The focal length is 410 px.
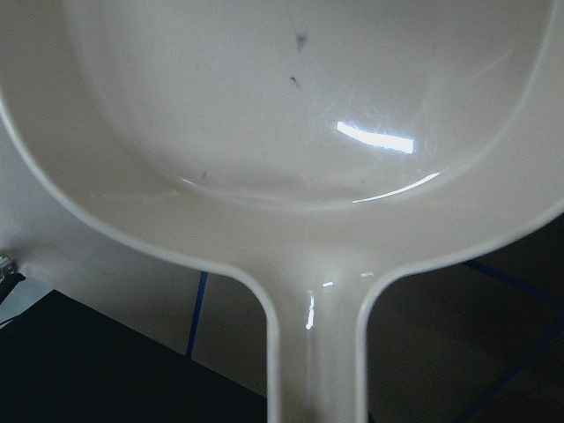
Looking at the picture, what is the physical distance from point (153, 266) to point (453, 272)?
41.1 centimetres

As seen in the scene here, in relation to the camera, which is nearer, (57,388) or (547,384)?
(547,384)

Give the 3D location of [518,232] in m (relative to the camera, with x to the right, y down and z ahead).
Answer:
(0.089, 0.007, 0.154)

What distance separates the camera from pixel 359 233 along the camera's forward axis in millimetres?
188

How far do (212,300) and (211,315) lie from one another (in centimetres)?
3.0

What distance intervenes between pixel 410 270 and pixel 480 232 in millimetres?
35

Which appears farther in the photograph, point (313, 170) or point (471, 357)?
point (471, 357)

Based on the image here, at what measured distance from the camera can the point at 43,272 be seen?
28.28 inches

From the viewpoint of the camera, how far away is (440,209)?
0.178 meters

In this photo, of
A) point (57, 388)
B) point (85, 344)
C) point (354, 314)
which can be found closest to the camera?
point (354, 314)

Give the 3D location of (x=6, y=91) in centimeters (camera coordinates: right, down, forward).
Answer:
(-11.4, -5.1, 16.9)

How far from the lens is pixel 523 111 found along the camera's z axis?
0.169 m

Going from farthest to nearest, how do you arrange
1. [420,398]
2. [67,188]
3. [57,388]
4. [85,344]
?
[85,344]
[57,388]
[420,398]
[67,188]

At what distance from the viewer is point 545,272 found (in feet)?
1.303

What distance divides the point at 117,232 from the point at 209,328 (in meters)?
0.495

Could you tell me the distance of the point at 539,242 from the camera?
0.386 m

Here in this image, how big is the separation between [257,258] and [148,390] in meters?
0.568

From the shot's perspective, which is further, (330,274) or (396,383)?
(396,383)

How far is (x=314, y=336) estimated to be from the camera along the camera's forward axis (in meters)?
0.159

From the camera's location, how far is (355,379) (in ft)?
0.480

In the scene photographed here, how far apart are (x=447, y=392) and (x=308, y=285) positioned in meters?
0.438

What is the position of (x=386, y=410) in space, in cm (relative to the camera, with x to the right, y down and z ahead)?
(14.4, 27.2, 56.8)

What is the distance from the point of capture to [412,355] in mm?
508
